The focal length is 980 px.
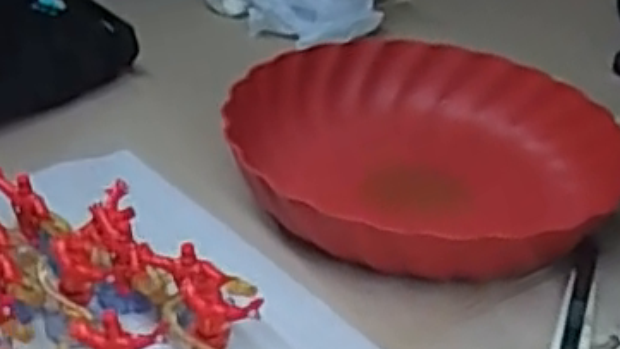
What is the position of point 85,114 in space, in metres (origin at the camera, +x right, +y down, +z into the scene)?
(-0.159, -0.043, 0.693)

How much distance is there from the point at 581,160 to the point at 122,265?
1.059ft

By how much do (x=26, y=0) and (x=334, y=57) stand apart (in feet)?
0.687

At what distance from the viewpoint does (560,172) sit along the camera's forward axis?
654 mm

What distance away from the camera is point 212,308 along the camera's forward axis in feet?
1.481

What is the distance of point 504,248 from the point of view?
1.665 ft

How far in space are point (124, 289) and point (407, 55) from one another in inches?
11.52

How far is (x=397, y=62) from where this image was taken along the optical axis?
0.696m

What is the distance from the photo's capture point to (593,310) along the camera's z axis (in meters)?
0.512

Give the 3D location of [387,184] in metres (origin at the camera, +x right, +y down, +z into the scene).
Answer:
(0.049, 0.006, 0.617)

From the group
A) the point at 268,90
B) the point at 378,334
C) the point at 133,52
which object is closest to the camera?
the point at 378,334

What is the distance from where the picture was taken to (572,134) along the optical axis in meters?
0.654

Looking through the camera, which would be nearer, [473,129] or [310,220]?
[310,220]

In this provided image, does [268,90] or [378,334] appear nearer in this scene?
[378,334]

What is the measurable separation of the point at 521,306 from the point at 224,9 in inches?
16.17

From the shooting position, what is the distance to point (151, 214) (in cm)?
58.0

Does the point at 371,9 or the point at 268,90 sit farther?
the point at 371,9

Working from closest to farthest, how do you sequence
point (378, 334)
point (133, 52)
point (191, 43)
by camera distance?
point (378, 334) → point (133, 52) → point (191, 43)

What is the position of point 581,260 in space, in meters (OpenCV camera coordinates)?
(0.152, 0.048, 0.549)

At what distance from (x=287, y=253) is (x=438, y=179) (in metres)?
0.138

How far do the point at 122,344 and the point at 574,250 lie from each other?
0.850 ft

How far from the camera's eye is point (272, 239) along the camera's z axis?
555 millimetres

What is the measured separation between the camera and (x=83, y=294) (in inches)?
19.04
